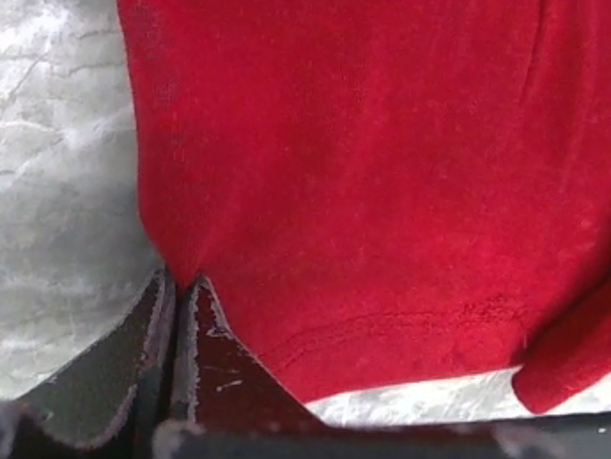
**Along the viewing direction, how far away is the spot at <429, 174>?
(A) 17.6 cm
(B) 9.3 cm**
A

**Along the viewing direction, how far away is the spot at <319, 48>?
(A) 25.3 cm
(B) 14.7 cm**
B

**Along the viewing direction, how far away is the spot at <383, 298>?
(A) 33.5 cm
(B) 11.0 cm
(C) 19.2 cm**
C

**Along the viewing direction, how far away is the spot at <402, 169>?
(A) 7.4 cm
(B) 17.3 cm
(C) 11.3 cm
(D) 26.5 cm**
B

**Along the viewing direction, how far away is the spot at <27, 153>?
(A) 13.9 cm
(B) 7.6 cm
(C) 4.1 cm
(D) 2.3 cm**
A

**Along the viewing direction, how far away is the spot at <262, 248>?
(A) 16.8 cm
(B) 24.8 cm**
A

